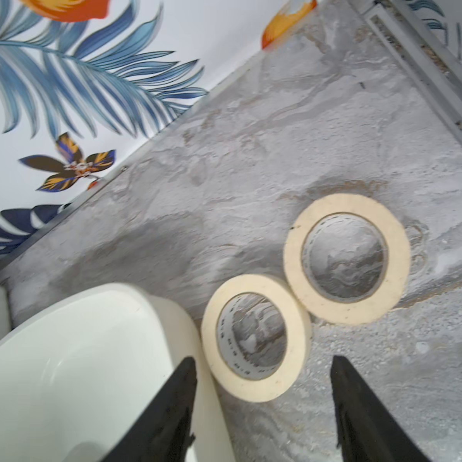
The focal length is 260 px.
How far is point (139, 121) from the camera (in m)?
0.41
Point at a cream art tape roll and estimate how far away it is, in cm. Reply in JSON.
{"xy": [256, 383], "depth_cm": 25.8}
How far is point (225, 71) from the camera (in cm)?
39.6
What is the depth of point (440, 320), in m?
0.24
